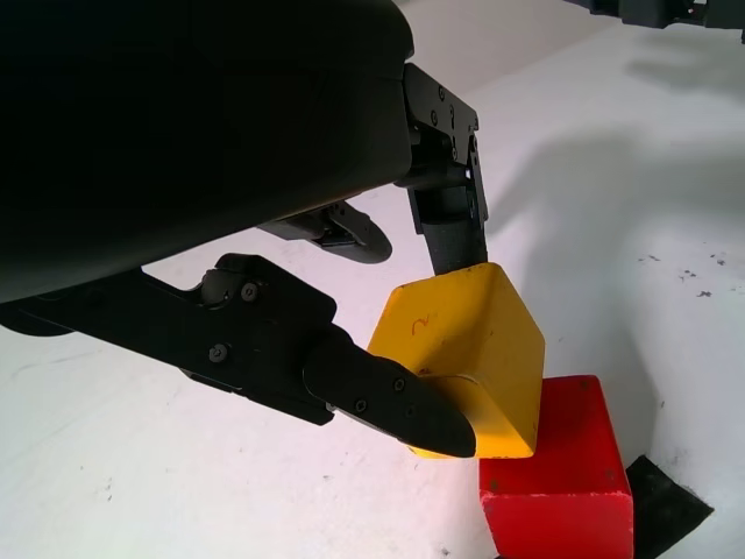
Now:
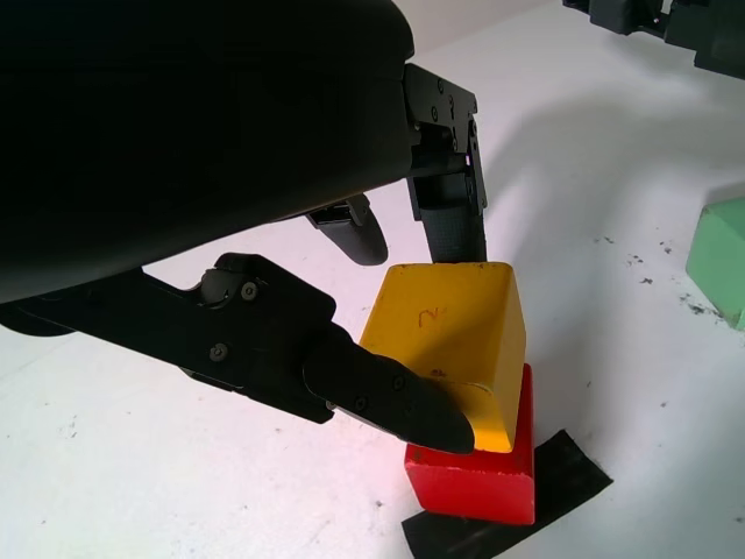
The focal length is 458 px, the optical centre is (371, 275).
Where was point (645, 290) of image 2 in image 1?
[704, 303]
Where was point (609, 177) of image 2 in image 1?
[643, 199]
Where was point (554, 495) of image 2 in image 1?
[649, 530]
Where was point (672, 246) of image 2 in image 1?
[725, 258]
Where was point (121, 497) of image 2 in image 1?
out of view
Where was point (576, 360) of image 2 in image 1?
[643, 380]
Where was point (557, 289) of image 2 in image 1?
[608, 310]
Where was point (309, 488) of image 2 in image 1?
[365, 539]
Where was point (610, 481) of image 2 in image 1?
[710, 510]
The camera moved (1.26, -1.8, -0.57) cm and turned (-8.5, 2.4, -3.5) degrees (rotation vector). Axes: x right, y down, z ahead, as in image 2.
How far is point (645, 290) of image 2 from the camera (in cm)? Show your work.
In image 1: (704, 303)
Lens distortion: small
Without the rotation = (704, 303) rotated by (8.5, -2.4, 3.5) degrees = (675, 254)
Shift in y = 254 - 290 = -36 px
Pixels from centre = 254 - 275 = -21 px
Depth = (focal length * move down - pixels from centre * move ahead) / shift = (458 * (-1.8) - (-21) * (-0.57)) / (-36) = (-824.4 - 11.97) / (-36) = -836.37 / (-36) = 23.2 cm
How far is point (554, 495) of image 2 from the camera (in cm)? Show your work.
In image 1: (649, 530)
Lens distortion: small
Without the rotation = (649, 530) rotated by (8.5, -2.4, 3.5) degrees = (593, 457)
Shift in x = 593 - 554 = 39 px
Pixels from centre = 593 - 371 = 222 px
Depth = (focal length * move right - pixels from centre * move ahead) / shift = (458 * 1.26 - 222 * (-0.57)) / 39 = (577.08 - (-126.54)) / 39 = 703.62 / 39 = 18.0 cm
